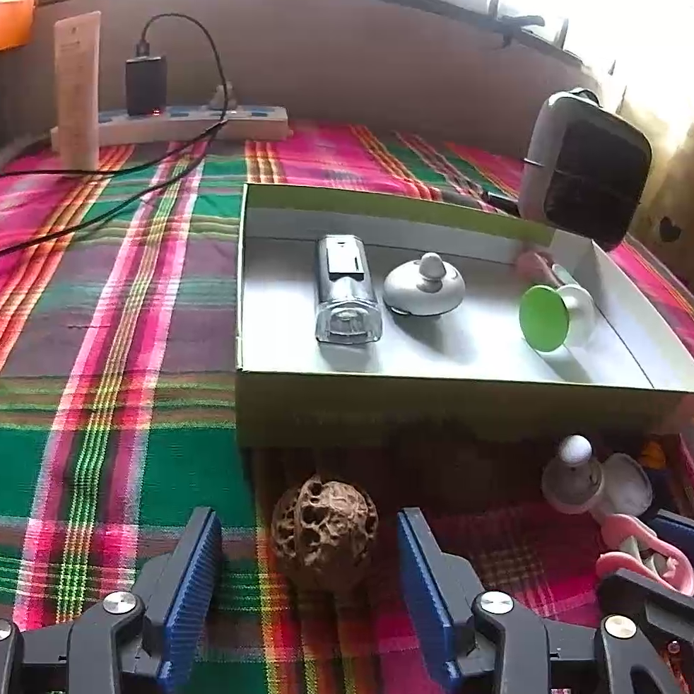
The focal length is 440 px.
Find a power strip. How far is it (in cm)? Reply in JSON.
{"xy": [193, 125], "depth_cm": 35.7}
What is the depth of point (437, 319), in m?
0.204
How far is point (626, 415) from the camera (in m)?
0.154
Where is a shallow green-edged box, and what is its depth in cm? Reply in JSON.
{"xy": [448, 408], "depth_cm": 13.5}
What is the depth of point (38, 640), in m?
0.063
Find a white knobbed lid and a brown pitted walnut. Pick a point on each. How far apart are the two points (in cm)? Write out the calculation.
White knobbed lid: at (423, 284), depth ≈ 18.9 cm
Brown pitted walnut: at (324, 544), depth ≈ 10.2 cm
Difference in the image plane ≈ 10.2 cm
Depth difference = 18.9 − 10.2 = 8.7 cm
Straight-line distance = √(difference in the image plane² + depth difference²) = √(10.2² + 8.7²) = 13.4 cm
